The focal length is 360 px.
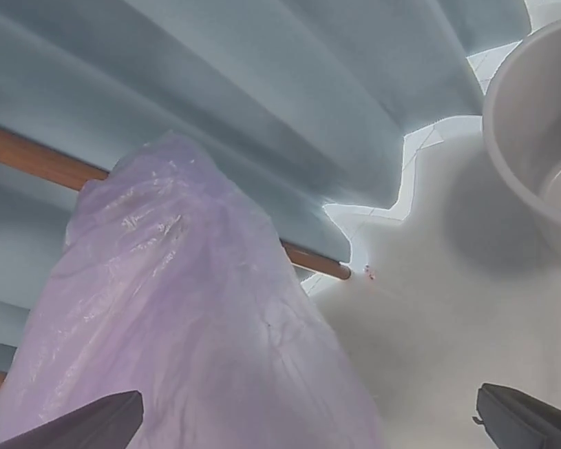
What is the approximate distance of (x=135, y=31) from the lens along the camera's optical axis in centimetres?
27.2

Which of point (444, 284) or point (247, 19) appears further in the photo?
point (444, 284)

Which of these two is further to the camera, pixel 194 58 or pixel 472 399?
pixel 472 399

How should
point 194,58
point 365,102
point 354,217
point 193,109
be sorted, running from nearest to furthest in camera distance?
point 194,58, point 193,109, point 365,102, point 354,217

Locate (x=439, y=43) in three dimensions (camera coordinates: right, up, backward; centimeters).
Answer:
(18.9, 21.7, -37.4)

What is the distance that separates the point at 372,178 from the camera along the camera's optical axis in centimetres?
48.6

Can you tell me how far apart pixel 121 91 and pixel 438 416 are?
1.855 ft

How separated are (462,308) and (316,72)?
1.235ft

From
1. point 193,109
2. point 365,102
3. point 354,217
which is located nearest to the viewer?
point 193,109

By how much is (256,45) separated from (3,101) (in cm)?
24.6

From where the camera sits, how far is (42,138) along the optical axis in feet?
0.89

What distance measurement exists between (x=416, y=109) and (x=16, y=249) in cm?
55.7

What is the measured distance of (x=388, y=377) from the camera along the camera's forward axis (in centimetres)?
49.7

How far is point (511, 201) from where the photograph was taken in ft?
1.54

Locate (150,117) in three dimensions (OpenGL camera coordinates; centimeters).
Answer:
(-14.4, 11.7, -37.2)

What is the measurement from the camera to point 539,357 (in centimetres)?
37.2

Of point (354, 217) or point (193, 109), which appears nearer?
point (193, 109)

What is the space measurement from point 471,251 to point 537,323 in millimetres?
142

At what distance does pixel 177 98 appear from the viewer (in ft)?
1.20

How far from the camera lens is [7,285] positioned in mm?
364

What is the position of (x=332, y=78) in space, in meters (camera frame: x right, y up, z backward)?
(0.064, 0.184, -0.428)

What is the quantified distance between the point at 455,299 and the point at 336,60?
37.0 centimetres

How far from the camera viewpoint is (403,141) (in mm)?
555
